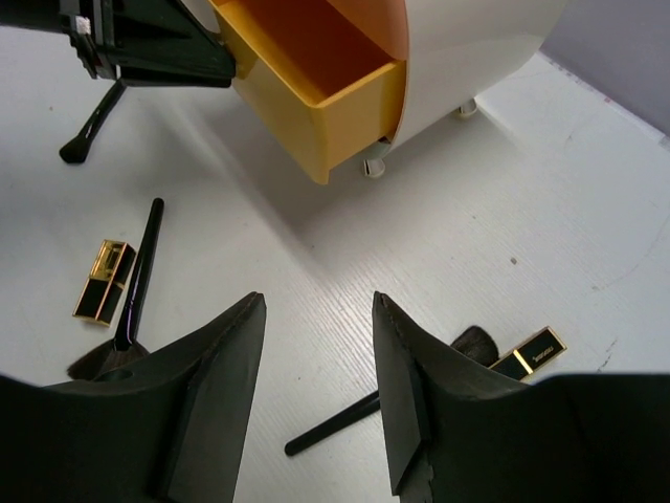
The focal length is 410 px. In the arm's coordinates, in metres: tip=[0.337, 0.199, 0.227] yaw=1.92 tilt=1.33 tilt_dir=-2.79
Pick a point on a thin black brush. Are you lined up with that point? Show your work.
Thin black brush: at (119, 351)
Going straight down, the gripper lands at: (332, 387)
Error right in the image ≈ -0.182 m
Error up in the image ≈ 0.027 m
Image right, in the arm's axes = (cos(yaw), sin(yaw)) = (cos(1.92), sin(1.92)) = (-0.342, 0.940)
Image up, in the arm's axes = (-sin(yaw), cos(yaw)) = (-0.940, -0.342)
Move = error right * image right + error up * image up = -0.182 * (-0.342, 0.940) + 0.027 * (-0.940, -0.342) = (0.037, -0.180) m
New position = tip + move = (0.337, 0.199) + (0.037, -0.180) = (0.374, 0.019) m
Length of the move = sqrt(0.037^2 + (-0.180)^2) = 0.184 m
Lined up (within 0.02 m)? 0.184 >= 0.02, so no
